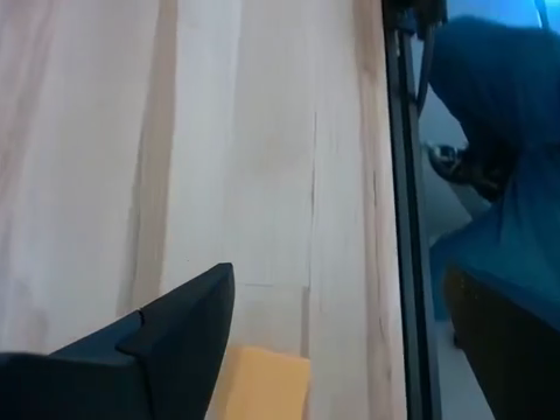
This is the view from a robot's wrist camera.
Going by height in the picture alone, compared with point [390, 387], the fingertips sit higher.
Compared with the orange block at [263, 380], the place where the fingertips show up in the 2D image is higher.
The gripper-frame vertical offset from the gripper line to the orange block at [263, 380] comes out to 5.4 cm down.
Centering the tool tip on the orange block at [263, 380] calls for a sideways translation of 2.6 cm left.
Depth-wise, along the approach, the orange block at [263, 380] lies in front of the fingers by 1.7 cm.
